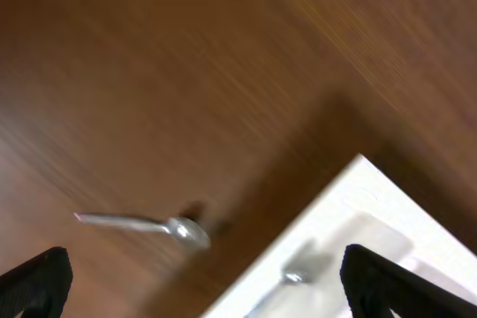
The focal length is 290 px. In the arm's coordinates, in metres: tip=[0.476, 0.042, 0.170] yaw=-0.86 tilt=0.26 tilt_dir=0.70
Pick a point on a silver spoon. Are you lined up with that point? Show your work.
Silver spoon: at (181, 228)
Where the gripper would land: (207, 158)
Error right in the image: about -0.025 m
Error up in the image: about -0.071 m
Image right, in the arm's axes = (cos(yaw), sin(yaw)) = (cos(-0.86), sin(-0.86)) = (0.652, -0.758)
Image up, in the arm's axes = (-sin(yaw), cos(yaw)) = (0.758, 0.652)
Move = error right * image right + error up * image up = -0.025 * (0.652, -0.758) + (-0.071) * (0.758, 0.652) = (-0.070, -0.027) m
New position = tip + move = (0.476, 0.042) + (-0.070, -0.027) = (0.406, 0.015) m
Length of the move = sqrt((-0.070)^2 + (-0.027)^2) = 0.075 m
Lined up (within 0.02 m)? 0.075 >= 0.02, so no
